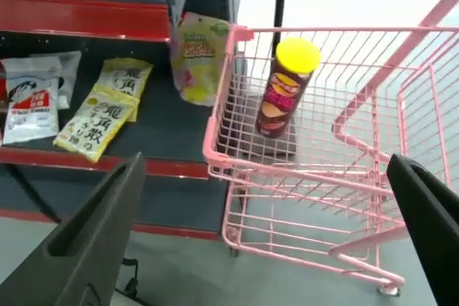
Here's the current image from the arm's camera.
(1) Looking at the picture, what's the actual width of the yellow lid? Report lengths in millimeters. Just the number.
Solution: 68
